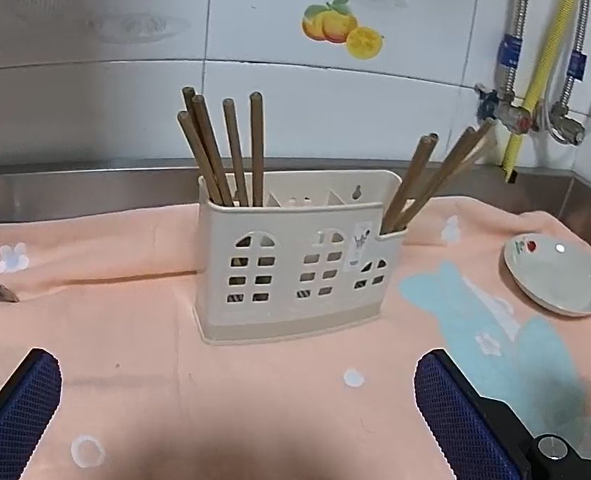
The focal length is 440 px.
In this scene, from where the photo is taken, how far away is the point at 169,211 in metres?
0.450

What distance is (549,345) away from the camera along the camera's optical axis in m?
0.454

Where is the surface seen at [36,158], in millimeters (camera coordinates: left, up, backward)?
(273, 87, -404)

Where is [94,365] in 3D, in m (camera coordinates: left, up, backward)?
(0.168, -0.109, -0.337)

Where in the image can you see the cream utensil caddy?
[298,260]

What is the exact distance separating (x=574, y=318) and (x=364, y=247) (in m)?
0.349

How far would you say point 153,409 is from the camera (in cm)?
31.6

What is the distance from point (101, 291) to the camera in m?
0.419

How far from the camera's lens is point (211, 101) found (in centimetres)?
44.0

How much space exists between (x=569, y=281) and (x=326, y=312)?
1.317 feet

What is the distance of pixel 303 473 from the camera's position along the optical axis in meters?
0.293

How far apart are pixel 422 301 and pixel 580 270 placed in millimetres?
297

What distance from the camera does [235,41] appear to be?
414 millimetres

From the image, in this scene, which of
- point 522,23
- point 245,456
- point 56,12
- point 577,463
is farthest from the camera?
point 522,23

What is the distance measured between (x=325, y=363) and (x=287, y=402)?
6.2 cm

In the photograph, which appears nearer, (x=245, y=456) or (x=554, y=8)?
(x=245, y=456)

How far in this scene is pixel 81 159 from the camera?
1.390 ft

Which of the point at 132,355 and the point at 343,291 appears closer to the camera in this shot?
the point at 132,355
